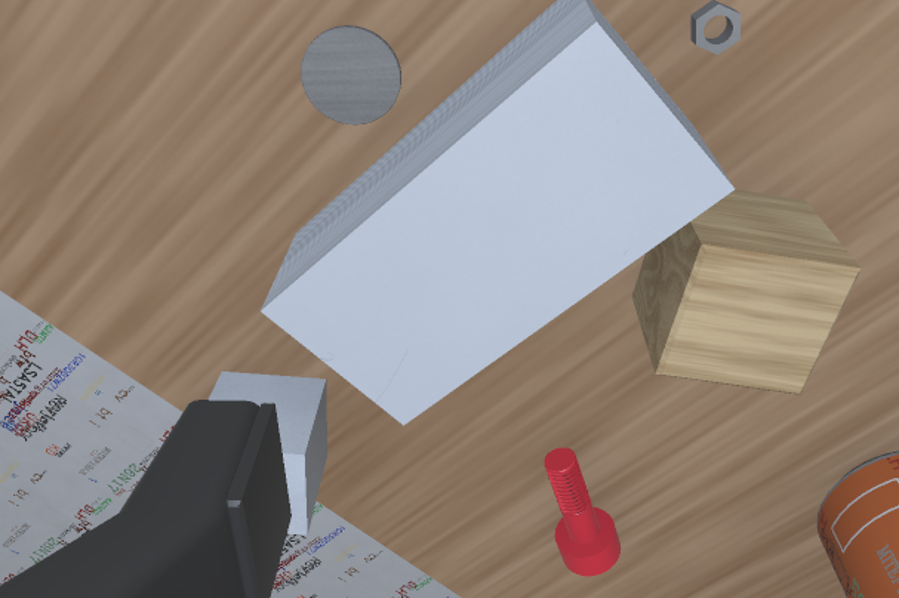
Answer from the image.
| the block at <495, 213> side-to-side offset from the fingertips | left by 0.9 inches |
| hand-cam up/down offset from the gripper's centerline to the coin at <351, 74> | up by 0.9 inches |
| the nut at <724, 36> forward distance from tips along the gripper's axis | 3.8 inches |
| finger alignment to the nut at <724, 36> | right by 1.1 inches, up by 1.2 inches |
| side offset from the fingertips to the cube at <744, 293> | right by 1.2 inches |
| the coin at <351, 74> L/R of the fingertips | left |
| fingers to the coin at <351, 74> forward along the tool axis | 3.9 inches |
